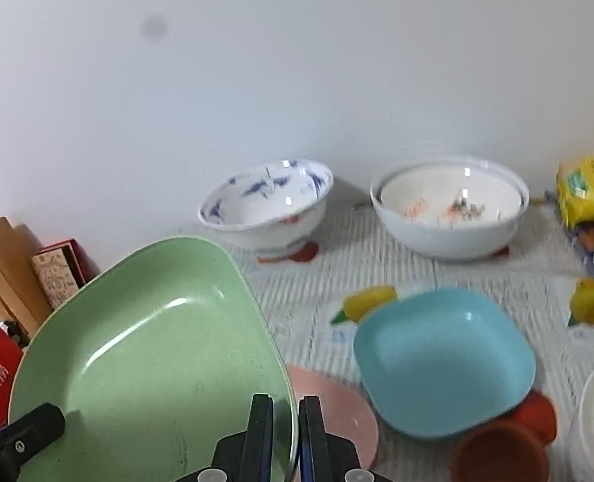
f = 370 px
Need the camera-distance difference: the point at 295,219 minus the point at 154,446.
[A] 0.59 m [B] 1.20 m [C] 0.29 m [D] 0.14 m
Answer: [C]
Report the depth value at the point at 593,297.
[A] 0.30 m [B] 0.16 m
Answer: [A]
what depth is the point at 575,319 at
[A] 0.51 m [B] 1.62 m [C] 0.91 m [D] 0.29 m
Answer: [D]
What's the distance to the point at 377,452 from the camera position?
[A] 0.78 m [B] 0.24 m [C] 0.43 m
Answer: [B]
